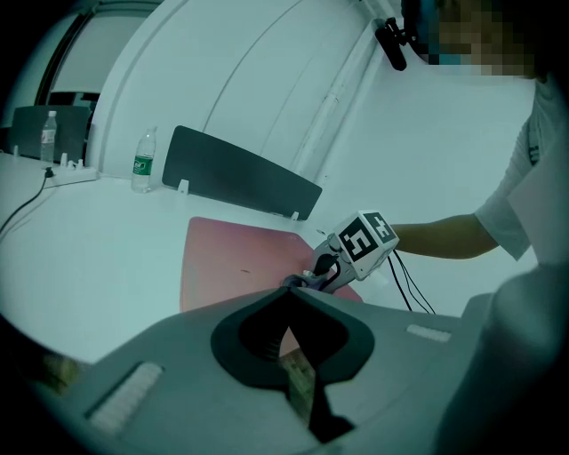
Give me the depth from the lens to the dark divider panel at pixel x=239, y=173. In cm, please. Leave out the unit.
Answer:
55.4
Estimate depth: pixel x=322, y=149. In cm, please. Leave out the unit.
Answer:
82.2
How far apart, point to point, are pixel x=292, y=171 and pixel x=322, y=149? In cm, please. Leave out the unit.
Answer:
30.0
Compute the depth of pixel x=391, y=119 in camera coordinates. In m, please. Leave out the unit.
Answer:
0.611
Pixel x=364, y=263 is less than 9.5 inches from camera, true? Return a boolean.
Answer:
true
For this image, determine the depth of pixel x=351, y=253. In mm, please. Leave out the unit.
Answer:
192
